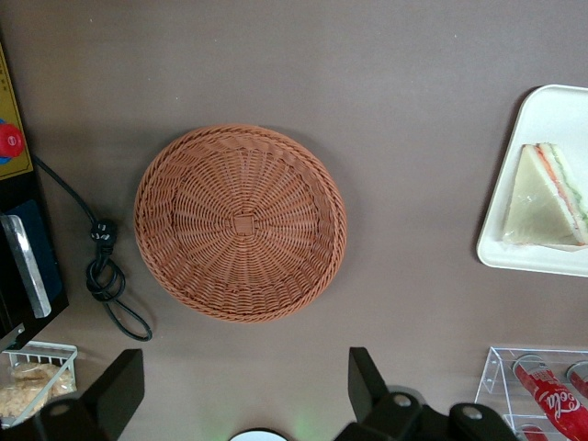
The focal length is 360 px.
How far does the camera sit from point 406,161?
0.505m

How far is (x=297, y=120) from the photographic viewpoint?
19.22 inches

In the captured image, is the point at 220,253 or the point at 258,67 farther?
the point at 220,253

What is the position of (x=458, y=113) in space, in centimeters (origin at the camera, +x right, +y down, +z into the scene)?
(22.0, -15.1, 48.1)

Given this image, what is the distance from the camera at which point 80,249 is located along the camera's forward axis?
0.569 metres

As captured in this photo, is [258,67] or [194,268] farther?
[194,268]

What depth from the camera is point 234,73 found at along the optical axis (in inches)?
18.50

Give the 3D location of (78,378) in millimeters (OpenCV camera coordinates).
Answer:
(-410, 288, 666)

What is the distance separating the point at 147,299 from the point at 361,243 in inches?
14.48

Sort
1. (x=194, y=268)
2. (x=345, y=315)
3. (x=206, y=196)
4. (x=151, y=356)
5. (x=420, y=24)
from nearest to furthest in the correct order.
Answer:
1. (x=420, y=24)
2. (x=206, y=196)
3. (x=194, y=268)
4. (x=345, y=315)
5. (x=151, y=356)

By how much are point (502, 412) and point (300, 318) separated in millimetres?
435

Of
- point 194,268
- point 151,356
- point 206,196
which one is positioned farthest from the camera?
point 151,356

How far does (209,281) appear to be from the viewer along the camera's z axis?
21.95 inches

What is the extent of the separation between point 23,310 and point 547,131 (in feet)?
2.498

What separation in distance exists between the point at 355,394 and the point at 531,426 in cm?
72.0

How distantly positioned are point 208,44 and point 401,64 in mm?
251

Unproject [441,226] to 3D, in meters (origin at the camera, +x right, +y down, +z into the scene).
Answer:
(0.220, 0.002, 0.540)

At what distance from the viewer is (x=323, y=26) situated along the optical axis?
0.447 meters

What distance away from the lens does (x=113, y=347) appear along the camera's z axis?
2.097 feet

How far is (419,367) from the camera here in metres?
0.637

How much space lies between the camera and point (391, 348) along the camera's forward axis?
62.4 cm

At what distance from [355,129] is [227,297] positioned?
12.44 inches

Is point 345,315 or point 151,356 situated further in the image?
point 151,356
